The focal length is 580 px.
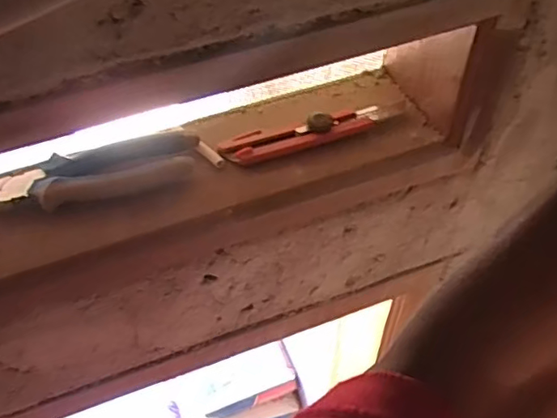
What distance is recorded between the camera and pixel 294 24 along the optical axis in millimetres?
353

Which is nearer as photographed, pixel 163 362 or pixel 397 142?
pixel 397 142

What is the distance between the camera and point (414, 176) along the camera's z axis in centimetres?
52.7

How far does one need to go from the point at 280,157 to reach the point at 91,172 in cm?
15.7

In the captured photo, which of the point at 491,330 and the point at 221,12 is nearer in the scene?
the point at 491,330

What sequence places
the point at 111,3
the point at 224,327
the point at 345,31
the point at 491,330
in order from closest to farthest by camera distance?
the point at 491,330
the point at 111,3
the point at 345,31
the point at 224,327

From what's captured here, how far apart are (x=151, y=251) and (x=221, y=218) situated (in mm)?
62

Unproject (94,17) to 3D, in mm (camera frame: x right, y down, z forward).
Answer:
(-94, -98, 295)

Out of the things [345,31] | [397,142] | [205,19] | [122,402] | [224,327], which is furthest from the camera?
[122,402]

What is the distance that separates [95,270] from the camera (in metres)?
0.45

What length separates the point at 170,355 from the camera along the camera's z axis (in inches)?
22.74

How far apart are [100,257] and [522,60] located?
1.201 ft

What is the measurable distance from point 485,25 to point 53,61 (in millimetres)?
303

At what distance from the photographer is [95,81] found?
33.8cm

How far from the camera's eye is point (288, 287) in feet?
1.92

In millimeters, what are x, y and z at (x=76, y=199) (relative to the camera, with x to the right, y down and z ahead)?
(-160, -7, 454)

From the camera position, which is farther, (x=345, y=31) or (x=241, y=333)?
(x=241, y=333)

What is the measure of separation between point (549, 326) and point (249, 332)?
45.8 cm

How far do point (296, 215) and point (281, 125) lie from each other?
8.3 cm

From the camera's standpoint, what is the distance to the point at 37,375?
0.52 meters

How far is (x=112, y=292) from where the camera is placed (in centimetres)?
47.6

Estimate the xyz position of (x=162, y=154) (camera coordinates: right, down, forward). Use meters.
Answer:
(-0.098, -0.046, 0.485)

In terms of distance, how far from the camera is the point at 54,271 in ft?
1.44
